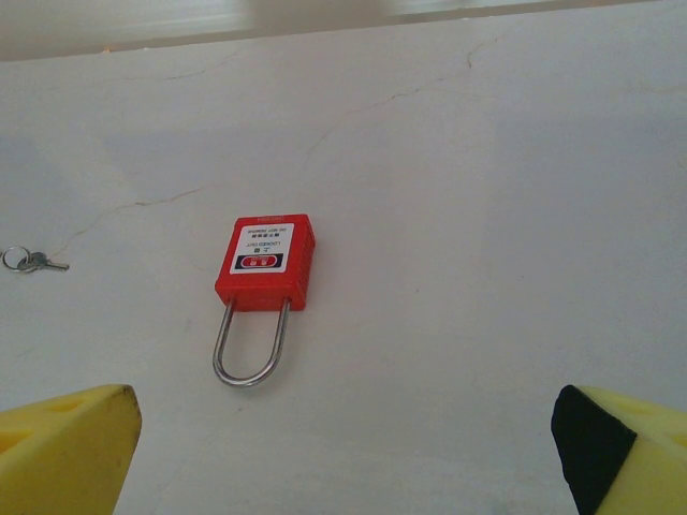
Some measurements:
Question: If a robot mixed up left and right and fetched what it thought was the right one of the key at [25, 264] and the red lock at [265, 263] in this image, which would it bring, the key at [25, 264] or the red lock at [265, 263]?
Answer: The key

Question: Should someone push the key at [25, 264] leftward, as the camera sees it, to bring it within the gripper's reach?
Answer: No

